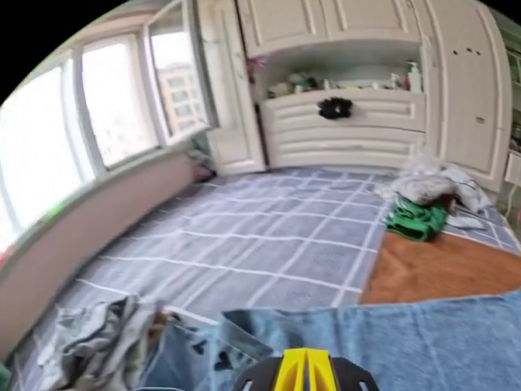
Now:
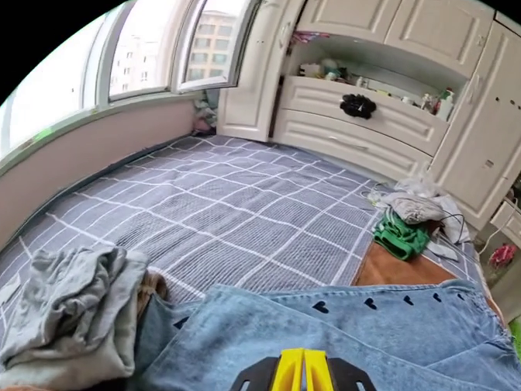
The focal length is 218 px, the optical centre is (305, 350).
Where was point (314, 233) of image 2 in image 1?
[322, 239]
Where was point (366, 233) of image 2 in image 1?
[377, 225]
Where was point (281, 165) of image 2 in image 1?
[283, 187]
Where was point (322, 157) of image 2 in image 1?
[322, 167]
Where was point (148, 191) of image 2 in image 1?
[164, 242]
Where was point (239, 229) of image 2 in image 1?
[248, 255]
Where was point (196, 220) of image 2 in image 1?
[209, 257]
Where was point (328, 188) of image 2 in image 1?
[332, 195]
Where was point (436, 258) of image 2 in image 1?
[459, 231]
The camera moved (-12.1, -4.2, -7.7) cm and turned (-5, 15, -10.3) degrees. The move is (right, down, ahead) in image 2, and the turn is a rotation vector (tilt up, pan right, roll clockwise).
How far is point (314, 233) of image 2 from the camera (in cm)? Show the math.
In image 1: (322, 239)
Lens distortion: too large to triangulate
Estimated depth ≈ 112.5 cm
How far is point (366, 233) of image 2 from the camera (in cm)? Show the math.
In image 1: (377, 225)
Lens distortion: too large to triangulate
Estimated depth ≈ 126.4 cm
